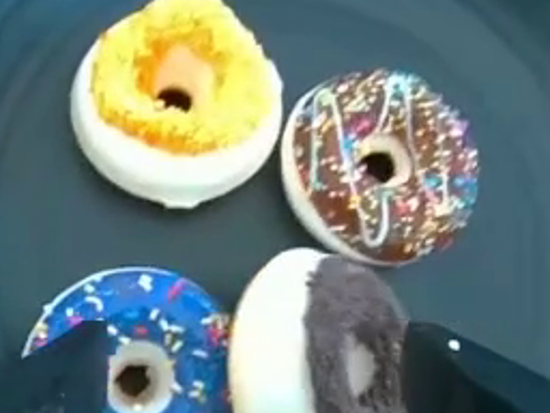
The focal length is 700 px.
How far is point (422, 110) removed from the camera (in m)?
0.175

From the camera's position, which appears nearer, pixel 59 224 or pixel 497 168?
pixel 59 224

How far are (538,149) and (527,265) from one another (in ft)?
0.102

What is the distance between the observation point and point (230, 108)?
0.156 meters

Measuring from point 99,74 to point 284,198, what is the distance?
5.3cm

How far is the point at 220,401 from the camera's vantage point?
131 millimetres

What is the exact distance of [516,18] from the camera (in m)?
0.199

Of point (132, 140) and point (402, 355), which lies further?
point (132, 140)

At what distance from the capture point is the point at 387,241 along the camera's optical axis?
16.2 cm

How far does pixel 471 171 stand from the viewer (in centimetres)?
17.3

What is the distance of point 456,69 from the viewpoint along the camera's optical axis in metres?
0.195

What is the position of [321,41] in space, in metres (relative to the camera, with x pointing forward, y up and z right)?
(0.187, 0.043, 0.011)

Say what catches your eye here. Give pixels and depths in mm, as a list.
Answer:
- orange-yellow iced donut (177, 84): 161 mm
- blue-iced sprinkled donut (134, 375): 131 mm

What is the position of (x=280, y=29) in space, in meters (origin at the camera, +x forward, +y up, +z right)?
(0.184, 0.046, 0.001)

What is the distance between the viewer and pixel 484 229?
0.187 m

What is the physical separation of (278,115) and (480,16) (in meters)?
0.070

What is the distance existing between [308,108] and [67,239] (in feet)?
0.211
